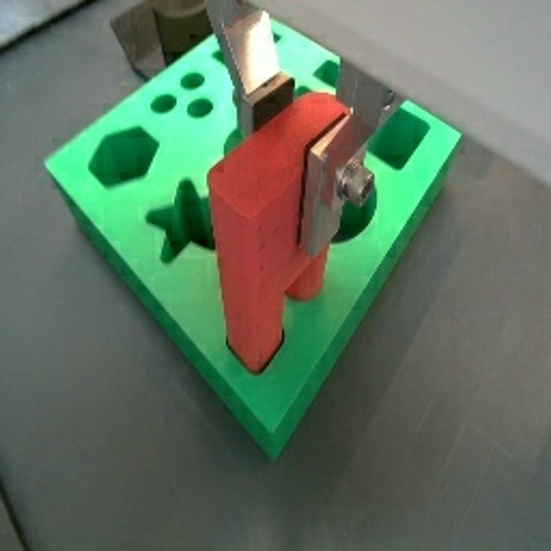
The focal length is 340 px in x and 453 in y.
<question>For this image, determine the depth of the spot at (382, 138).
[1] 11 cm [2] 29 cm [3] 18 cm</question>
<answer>[2]</answer>
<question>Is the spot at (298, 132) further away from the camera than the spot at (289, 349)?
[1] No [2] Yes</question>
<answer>[1]</answer>
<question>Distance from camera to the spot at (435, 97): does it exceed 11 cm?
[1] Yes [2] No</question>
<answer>[2]</answer>
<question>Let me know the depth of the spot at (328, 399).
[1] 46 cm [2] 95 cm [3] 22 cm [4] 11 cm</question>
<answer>[3]</answer>
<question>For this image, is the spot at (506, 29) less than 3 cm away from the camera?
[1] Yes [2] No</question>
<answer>[2]</answer>
